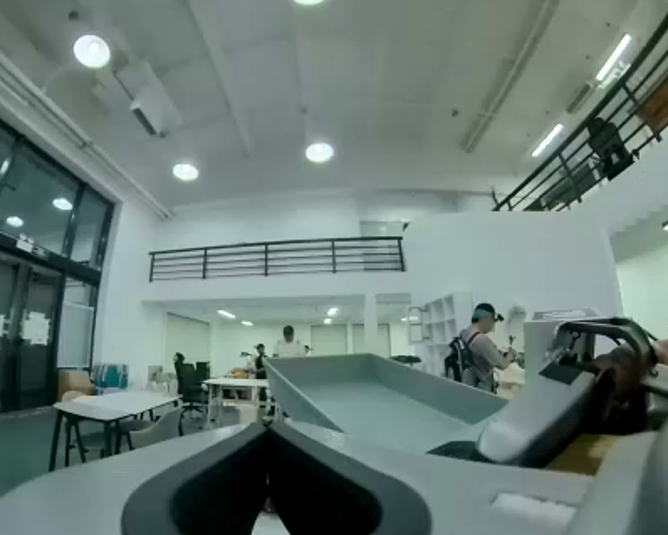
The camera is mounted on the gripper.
**Question:** depth of the surface at (101, 339)
**Answer:** Looks like 3.60 metres.

**Question:** Length of the straight line joining the surface at (103, 413) and the surface at (417, 86)?
**Answer:** roughly 6.77 metres

**Question:** what's the real distance the surface at (344, 222) to the surface at (502, 294)
**Answer:** roughly 3.94 metres

**Question:** Please report the distance between the lens and the surface at (292, 185).
**Answer:** 6.06 metres.

**Question:** Does the surface at (502, 294) appear closer to the camera than the surface at (344, 222) in this picture? Write 1 for yes and 0 for no.
**Answer:** 1

